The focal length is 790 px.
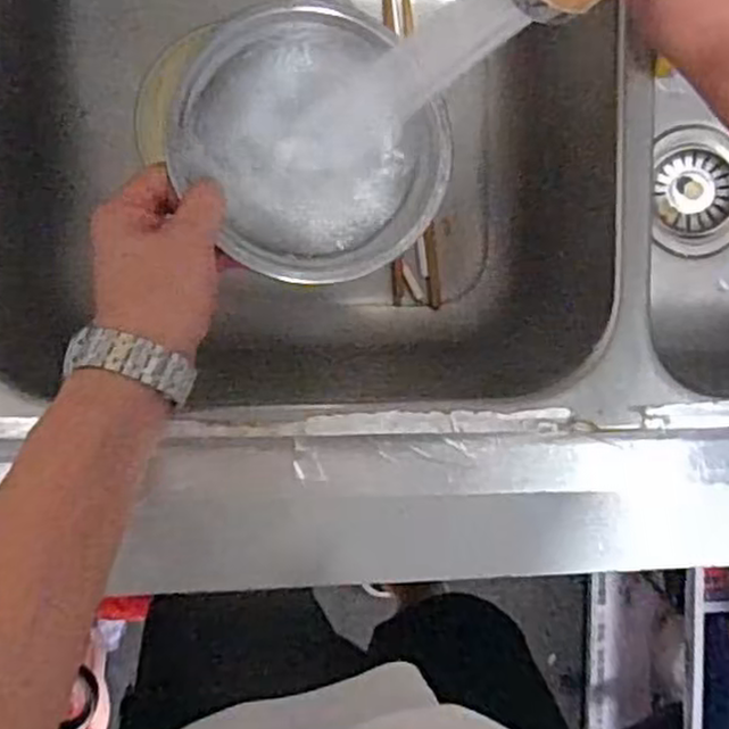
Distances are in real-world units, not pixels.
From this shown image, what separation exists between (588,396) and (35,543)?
1.117ft

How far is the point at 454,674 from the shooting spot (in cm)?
93.7

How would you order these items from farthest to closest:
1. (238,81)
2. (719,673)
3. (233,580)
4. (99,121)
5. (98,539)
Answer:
(719,673), (99,121), (233,580), (238,81), (98,539)

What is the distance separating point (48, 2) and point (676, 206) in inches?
21.09

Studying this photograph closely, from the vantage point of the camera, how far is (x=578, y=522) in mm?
559

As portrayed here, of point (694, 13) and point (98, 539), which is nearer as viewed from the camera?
point (694, 13)

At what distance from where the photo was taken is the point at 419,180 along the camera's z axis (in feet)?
1.565

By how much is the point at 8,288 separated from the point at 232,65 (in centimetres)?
21.1

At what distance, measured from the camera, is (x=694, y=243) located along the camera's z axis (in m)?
0.675

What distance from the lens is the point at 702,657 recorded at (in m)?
1.085

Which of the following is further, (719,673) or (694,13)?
(719,673)

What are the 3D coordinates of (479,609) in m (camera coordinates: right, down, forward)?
(0.129, 0.266, 0.950)

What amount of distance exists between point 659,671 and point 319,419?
113.1cm

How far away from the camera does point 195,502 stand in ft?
1.637

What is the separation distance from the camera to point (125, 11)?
58.4 cm

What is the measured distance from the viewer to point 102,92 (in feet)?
1.975

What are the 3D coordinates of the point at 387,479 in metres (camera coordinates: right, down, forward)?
(0.014, 0.069, 0.521)

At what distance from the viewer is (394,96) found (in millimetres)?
470

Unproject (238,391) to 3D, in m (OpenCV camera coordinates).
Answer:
(-0.101, 0.018, 0.651)

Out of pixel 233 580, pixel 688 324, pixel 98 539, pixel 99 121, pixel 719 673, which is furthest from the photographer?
pixel 719 673

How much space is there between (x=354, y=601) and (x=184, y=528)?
0.882 metres

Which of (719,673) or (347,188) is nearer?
(347,188)

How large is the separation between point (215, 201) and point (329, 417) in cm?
16.0
